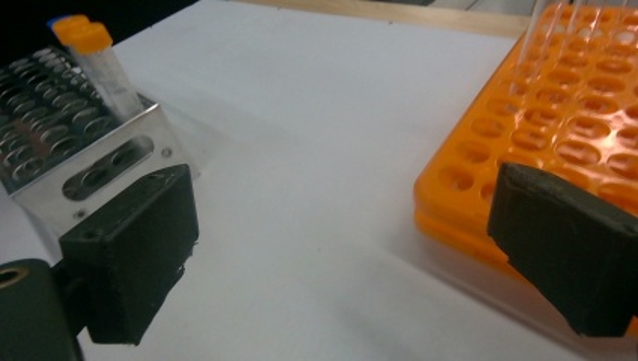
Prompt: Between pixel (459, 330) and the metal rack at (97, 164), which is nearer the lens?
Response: It looks like pixel (459, 330) is nearer.

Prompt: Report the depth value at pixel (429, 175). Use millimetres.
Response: Around 176 millimetres.

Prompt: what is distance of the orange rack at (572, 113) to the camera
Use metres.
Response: Looks like 0.187 metres.

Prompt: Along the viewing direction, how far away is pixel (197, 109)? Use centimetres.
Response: I'd estimate 35.6 centimetres.

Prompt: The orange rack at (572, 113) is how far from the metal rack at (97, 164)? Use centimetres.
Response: Approximately 30.5 centimetres.

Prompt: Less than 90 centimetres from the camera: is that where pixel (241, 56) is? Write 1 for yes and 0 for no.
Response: 1

